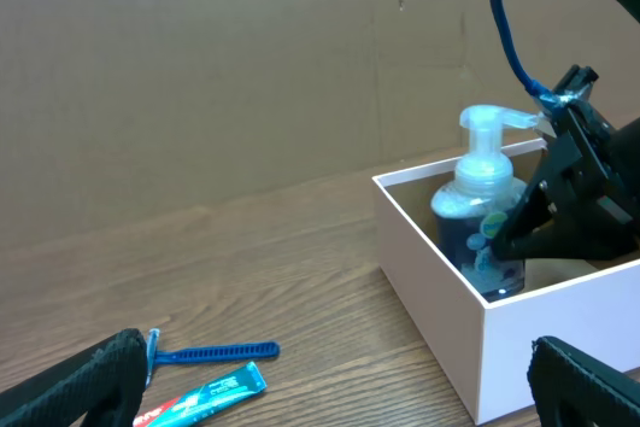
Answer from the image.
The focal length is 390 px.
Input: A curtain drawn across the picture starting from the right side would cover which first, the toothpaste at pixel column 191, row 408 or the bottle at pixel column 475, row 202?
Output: the bottle
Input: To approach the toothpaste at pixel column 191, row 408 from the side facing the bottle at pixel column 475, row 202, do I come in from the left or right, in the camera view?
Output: right
